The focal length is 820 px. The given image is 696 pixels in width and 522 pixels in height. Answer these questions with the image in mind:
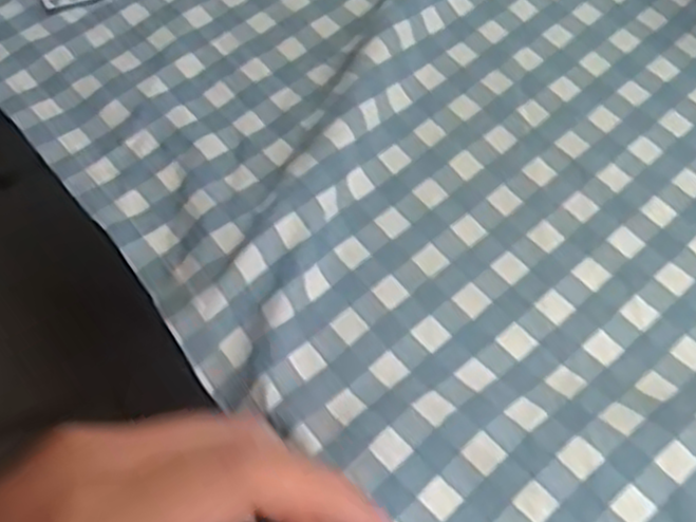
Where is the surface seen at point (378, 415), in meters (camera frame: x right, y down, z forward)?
(0.010, 0.047, 0.253)

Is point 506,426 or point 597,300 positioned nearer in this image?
point 506,426

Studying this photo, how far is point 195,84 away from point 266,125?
0.036m

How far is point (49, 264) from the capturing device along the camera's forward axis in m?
1.382

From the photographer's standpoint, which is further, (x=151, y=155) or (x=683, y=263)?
(x=151, y=155)

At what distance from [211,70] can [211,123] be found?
0.028 metres

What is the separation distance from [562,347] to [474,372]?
0.030 metres

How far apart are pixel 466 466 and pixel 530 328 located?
52mm

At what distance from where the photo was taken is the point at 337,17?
1.120 feet

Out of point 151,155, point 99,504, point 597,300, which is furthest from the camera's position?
point 151,155

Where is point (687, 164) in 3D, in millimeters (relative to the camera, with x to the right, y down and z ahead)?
(125, -36, 299)

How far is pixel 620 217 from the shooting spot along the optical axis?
0.945ft

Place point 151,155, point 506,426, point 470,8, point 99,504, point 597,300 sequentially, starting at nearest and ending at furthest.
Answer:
1. point 99,504
2. point 506,426
3. point 597,300
4. point 151,155
5. point 470,8

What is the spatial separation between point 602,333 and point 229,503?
13.5cm

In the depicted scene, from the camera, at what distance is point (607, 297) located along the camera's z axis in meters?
0.273

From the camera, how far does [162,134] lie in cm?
31.1

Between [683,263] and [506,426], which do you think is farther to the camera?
[683,263]

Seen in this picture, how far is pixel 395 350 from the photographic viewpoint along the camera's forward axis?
0.266 m

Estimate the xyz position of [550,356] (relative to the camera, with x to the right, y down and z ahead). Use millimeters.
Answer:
(65, 30, 263)

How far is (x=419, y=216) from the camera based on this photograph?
0.293 meters

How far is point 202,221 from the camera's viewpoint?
287mm

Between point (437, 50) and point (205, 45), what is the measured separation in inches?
3.77

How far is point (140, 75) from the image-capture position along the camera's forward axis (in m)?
0.328
